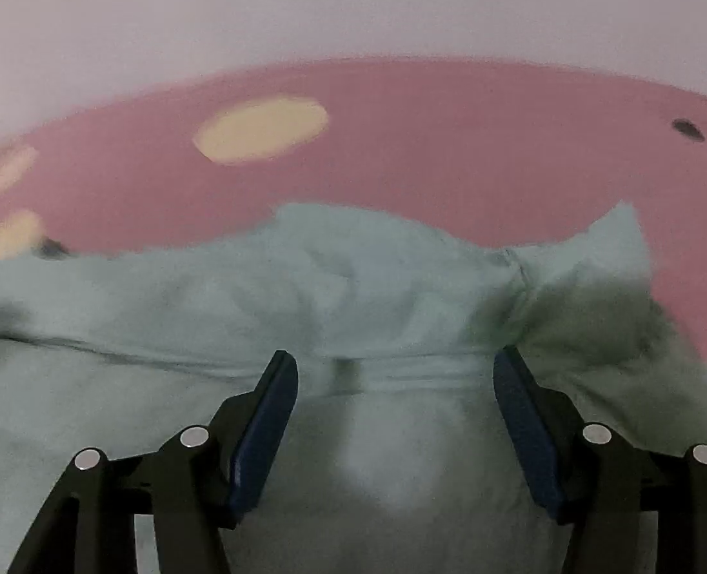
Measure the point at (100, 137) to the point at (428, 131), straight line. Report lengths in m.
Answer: 0.414 m
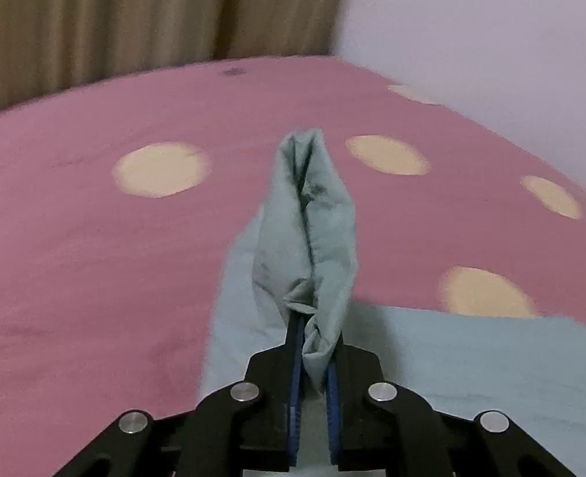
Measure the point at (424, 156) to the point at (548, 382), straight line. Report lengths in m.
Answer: 0.369 m
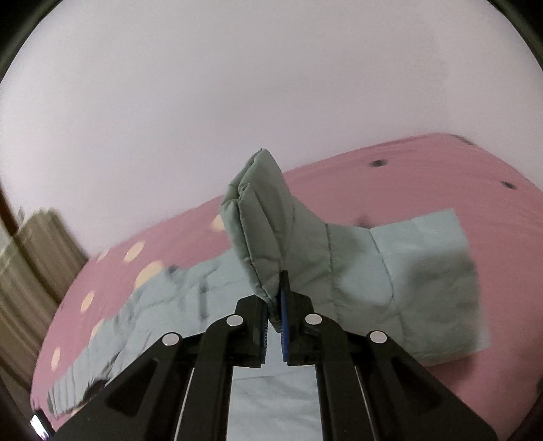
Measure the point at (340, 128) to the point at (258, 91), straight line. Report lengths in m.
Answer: 0.252 m
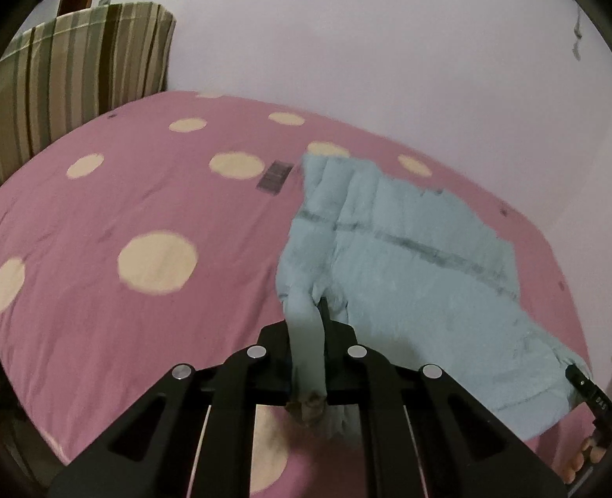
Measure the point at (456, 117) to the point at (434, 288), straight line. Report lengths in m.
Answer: 0.690 m
